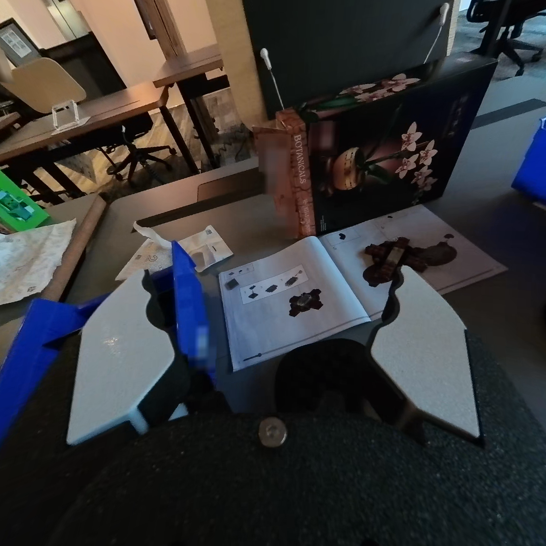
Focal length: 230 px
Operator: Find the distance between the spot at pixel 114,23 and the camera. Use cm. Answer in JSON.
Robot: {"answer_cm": 397.5}
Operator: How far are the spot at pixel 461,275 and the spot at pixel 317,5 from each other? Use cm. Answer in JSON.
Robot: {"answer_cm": 41.0}
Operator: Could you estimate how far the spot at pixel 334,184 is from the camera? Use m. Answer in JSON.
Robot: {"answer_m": 0.345}
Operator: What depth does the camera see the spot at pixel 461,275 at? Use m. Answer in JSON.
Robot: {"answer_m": 0.318}
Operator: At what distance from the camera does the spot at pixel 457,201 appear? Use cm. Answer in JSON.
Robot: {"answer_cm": 40.2}
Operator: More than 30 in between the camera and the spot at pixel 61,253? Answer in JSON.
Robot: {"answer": false}
